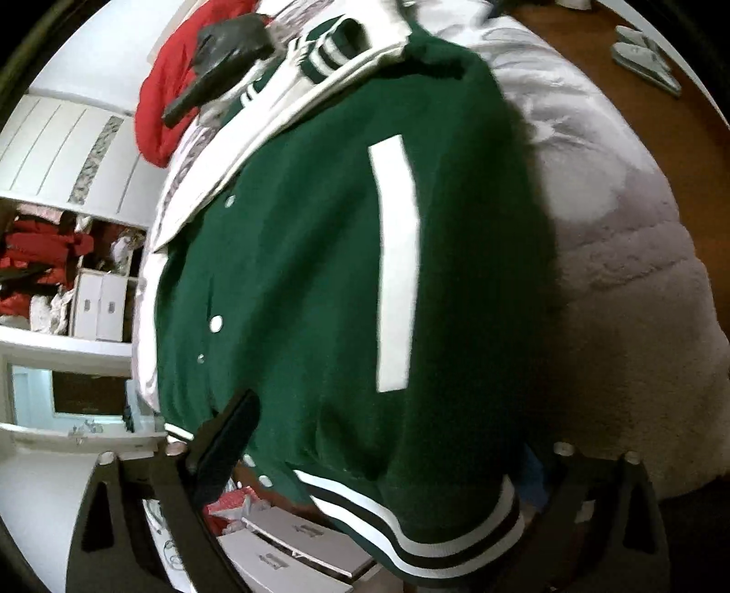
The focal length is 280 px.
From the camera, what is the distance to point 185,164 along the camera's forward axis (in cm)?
61.7

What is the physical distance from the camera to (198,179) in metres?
0.378

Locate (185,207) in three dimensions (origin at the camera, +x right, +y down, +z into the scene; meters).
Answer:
(-0.309, -0.174, 0.381)

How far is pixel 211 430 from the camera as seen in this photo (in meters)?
0.080

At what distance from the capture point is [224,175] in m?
0.311

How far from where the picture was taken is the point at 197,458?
66 millimetres

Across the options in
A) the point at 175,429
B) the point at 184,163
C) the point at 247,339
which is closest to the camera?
the point at 247,339

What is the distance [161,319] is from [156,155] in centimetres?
132.2

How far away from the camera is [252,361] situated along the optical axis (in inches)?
7.22

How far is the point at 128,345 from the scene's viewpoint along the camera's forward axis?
1.295 meters

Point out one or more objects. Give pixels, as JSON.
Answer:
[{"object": "pale fleece blanket", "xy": [629, 255]}, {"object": "red garment", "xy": [168, 91]}, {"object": "green varsity jacket", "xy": [310, 283]}]

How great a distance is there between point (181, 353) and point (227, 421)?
10.42 inches

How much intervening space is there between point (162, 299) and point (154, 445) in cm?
279.1

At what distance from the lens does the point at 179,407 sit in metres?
0.283

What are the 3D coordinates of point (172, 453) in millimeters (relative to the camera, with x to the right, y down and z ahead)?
(-61, 46, 64)

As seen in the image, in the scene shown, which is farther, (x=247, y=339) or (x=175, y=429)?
(x=175, y=429)

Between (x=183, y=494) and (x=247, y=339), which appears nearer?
(x=183, y=494)

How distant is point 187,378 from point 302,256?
0.762ft
